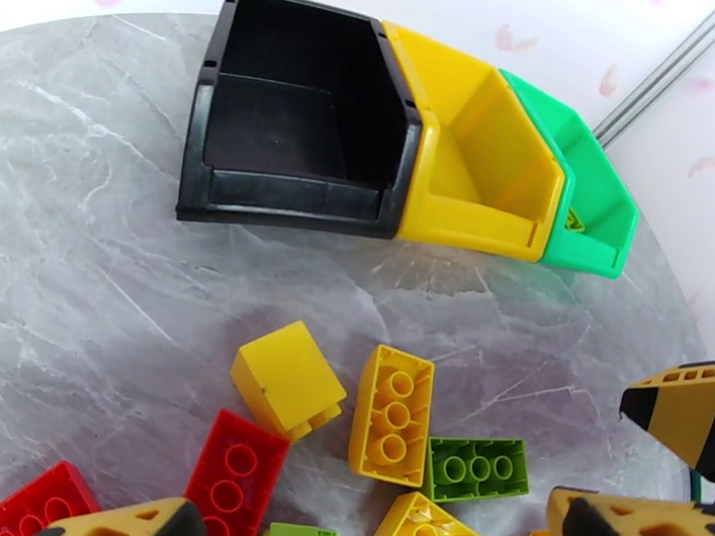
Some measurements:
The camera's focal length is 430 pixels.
If you cut out the yellow brick at <391, 417> and the yellow lego at <281, 374> and pasted them in a row keeping their left-to-right order, which would be leftmost, the yellow lego at <281, 374> or the yellow brick at <391, 417>? -> the yellow lego
Would a small move of the gripper to the camera's left take it farther from the yellow lego at <281, 374>? -> no
